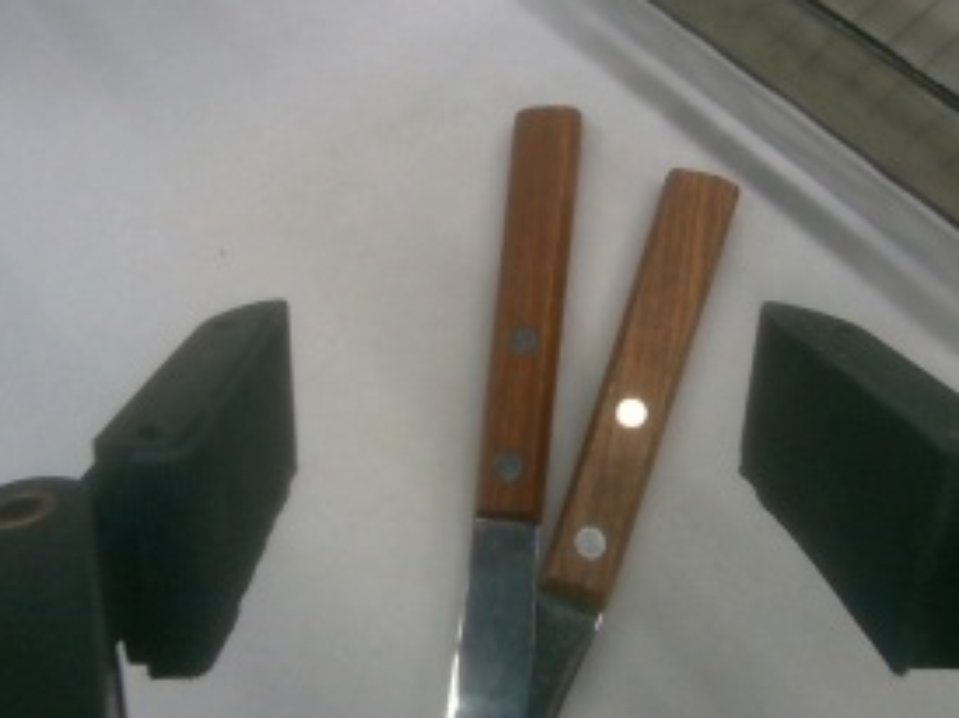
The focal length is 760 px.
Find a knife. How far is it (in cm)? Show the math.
Position in the image: (495, 635)
Endpoints: (485, 410), (551, 417)
Span in the image = √((551 − 485)² + (417 − 410)²) = 66 px
Real span ≈ 1.3 cm
Depth = focal length × real span ÷ span in the image = 760 × 1.3 ÷ 66 = 15.0 cm
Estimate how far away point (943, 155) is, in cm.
16.1
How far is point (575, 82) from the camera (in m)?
0.20
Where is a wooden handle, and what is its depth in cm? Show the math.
Position in the image: (691, 225)
Endpoints: (570, 601), (706, 177)
Span in the image = √((706 − 570)² + (601 − 177)²) = 445 px
Real span ≈ 9.6 cm
Depth = focal length × real span ÷ span in the image = 760 × 9.6 ÷ 445 = 16.4 cm
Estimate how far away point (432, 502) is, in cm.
16.0
